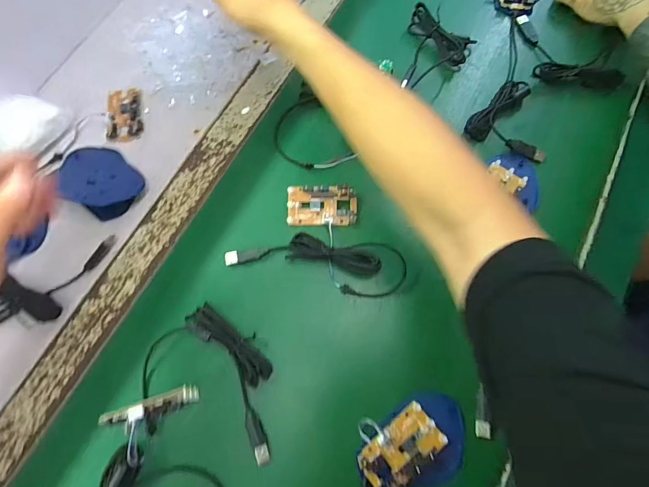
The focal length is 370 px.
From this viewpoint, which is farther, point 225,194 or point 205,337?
point 225,194

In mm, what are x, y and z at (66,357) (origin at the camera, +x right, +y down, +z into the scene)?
(-269, 119, 380)

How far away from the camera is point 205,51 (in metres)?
0.498

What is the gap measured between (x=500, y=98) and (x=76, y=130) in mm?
538

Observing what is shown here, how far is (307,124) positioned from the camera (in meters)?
0.470

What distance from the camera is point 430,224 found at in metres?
0.282

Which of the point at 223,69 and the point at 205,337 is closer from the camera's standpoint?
the point at 205,337

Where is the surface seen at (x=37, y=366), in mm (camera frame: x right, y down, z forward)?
(-297, 127, 377)

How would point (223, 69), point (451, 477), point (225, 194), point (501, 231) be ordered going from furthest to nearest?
point (223, 69), point (225, 194), point (451, 477), point (501, 231)

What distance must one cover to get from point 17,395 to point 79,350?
0.234ft

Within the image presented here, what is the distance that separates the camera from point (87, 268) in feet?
1.342

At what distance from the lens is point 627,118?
1.568 ft

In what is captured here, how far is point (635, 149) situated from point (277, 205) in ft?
1.483

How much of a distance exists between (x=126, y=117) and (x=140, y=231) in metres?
0.159

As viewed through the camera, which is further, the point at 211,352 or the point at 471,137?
the point at 471,137

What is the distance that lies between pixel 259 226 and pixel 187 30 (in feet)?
1.028

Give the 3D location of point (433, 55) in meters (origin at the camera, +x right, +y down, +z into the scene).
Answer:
(0.147, -0.254, 0.499)

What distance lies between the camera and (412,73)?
0.480 meters

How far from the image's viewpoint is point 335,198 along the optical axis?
0.425 metres

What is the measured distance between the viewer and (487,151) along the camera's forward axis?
45.8 cm

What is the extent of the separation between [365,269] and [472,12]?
1.366ft

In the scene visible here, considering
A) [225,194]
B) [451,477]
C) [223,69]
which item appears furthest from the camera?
[223,69]

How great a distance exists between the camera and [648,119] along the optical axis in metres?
0.466
